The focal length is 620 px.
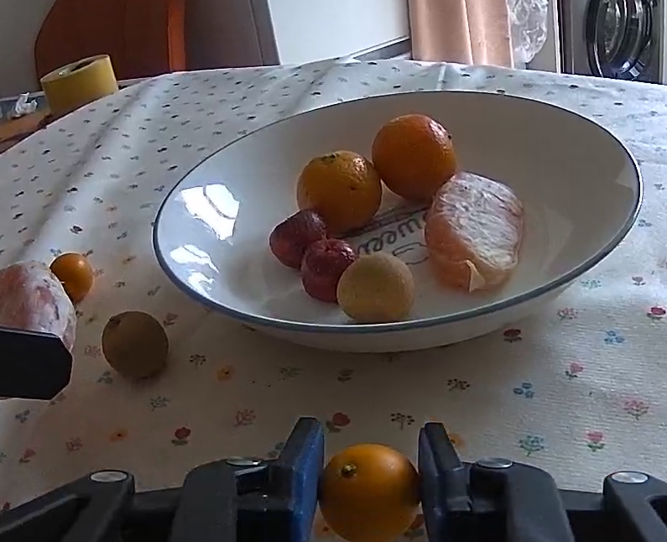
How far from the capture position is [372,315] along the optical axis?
22.5 centimetres

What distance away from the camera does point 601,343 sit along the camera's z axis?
209 mm

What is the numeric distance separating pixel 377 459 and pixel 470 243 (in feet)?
0.443

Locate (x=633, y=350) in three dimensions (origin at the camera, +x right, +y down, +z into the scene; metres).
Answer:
(0.105, 0.028, 0.202)

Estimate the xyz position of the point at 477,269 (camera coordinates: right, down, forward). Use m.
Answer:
(0.054, -0.001, 0.232)

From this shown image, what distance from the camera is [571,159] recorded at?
27.4 cm

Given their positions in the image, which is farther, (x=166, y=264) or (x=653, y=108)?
(x=653, y=108)

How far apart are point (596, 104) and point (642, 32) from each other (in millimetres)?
1689

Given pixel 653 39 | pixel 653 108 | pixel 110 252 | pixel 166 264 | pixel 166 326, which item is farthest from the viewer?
pixel 653 39

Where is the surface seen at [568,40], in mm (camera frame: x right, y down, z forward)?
(628, -630, 1533)

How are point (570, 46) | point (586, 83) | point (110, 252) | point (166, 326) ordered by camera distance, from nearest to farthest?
point (166, 326) < point (110, 252) < point (586, 83) < point (570, 46)

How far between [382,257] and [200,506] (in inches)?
6.18

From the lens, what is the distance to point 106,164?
430 millimetres

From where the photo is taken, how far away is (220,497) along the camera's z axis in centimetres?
8.3

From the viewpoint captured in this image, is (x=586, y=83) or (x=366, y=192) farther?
(x=586, y=83)

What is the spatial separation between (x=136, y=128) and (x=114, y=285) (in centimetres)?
24.3

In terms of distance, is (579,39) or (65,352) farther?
(579,39)

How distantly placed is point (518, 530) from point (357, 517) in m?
0.046

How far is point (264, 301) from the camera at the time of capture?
0.256 meters

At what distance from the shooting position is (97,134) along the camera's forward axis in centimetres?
52.2

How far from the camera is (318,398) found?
211 mm

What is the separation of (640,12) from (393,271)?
192.7 centimetres

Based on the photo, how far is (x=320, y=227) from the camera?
263mm
